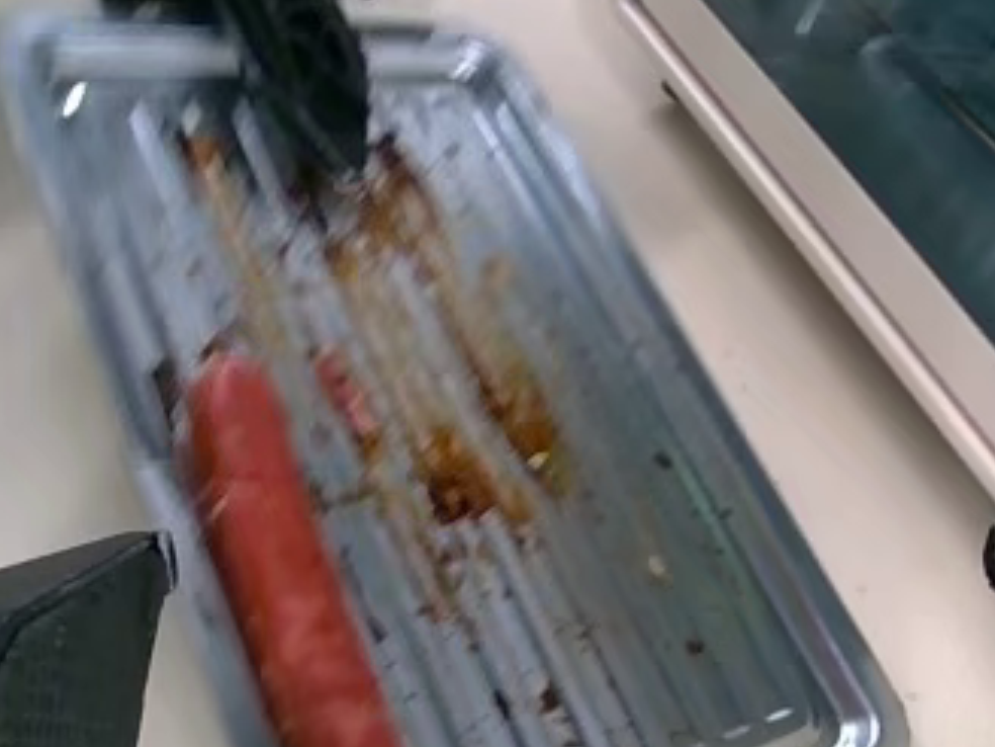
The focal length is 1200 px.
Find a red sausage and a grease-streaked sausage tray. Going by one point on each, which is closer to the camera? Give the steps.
Red sausage: at (332, 727), depth ≈ 21.4 cm
Grease-streaked sausage tray: at (629, 681), depth ≈ 26.8 cm
Depths: 21.4 < 26.8
Closer to the camera: red sausage
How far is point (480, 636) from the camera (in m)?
0.261
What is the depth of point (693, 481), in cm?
30.7
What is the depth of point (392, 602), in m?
0.257
